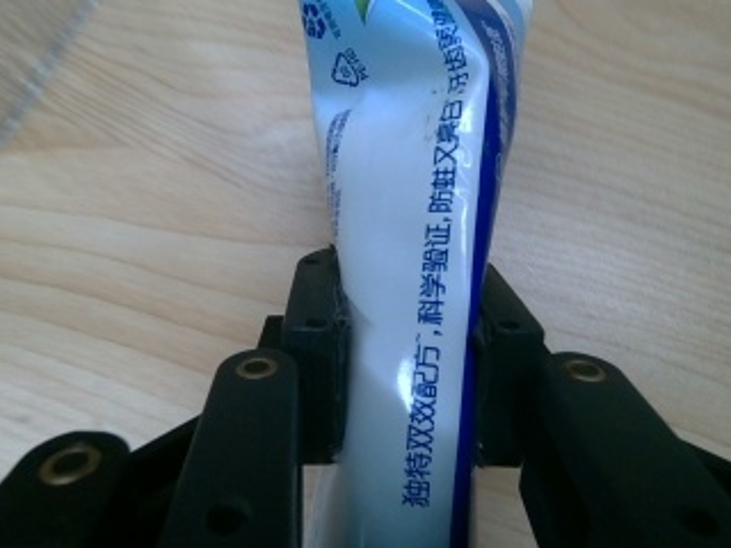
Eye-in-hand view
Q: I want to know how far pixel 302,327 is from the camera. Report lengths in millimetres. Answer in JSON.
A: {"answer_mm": 78}
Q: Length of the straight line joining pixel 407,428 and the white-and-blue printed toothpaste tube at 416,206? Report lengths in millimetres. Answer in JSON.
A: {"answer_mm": 35}
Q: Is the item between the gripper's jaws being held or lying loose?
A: Being held
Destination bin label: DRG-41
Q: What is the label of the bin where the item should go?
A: DRG-41
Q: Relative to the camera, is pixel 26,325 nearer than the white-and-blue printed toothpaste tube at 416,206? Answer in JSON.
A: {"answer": false}
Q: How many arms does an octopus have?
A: Eight
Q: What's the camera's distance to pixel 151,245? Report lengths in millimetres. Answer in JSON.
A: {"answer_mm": 135}
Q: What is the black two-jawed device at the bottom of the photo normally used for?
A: It is used for grasping and holding objects.
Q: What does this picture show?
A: A black gripper holds a white-and-blue tube printed with Chinese text above a light wood-grain surface.
